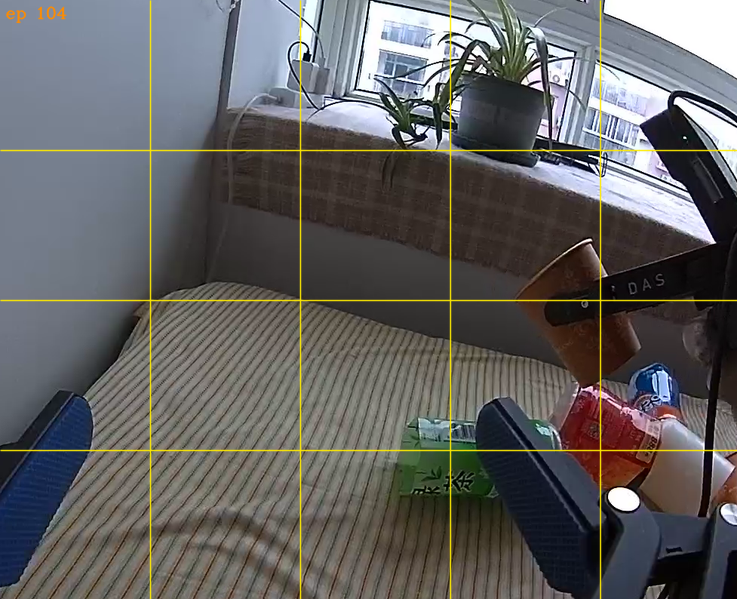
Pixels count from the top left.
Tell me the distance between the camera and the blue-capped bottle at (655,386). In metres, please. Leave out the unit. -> 0.426
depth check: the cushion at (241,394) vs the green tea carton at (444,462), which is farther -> cushion
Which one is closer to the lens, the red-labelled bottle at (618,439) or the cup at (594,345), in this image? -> cup
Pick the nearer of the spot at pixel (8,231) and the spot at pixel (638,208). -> spot at pixel (8,231)
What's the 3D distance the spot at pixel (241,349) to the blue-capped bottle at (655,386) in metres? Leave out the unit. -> 0.436
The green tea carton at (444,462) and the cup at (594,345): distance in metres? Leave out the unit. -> 0.124
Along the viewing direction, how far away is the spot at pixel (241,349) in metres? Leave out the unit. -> 0.431
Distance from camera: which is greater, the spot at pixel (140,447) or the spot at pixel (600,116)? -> spot at pixel (600,116)
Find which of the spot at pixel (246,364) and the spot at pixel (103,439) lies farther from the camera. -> spot at pixel (246,364)
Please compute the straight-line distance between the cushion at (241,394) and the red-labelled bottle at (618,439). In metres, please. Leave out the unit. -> 0.315
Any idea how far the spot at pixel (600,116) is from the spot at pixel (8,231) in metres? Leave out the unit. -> 1.416
